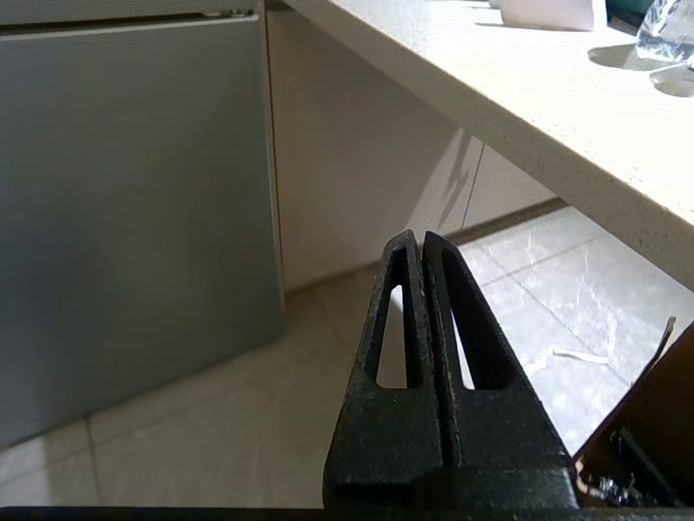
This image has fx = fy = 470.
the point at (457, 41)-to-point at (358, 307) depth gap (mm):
788
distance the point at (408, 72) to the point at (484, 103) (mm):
118
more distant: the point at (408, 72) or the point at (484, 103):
point at (408, 72)
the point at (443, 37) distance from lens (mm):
540
